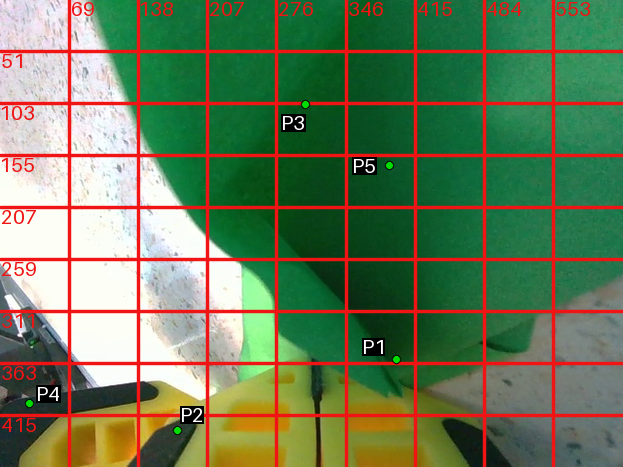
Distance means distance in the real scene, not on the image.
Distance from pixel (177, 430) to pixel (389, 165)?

2.1 inches

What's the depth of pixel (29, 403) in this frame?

4.0 inches

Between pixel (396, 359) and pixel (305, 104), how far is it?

2.0 inches

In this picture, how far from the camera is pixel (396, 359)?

2.9 inches

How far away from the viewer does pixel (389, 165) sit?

2.4 inches

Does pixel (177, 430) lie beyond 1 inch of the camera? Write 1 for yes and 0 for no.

1

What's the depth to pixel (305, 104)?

2.7 inches

